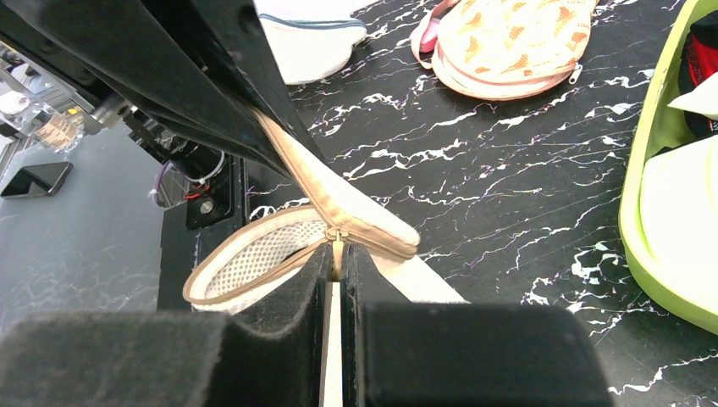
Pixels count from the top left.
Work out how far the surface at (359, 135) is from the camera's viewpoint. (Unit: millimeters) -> 494
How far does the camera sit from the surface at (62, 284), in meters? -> 0.516
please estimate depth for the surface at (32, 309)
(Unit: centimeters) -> 50.8
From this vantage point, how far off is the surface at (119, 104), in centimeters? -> 15.0
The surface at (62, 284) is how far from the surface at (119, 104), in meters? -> 0.512
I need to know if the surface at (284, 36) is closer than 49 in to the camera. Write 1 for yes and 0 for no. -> 1
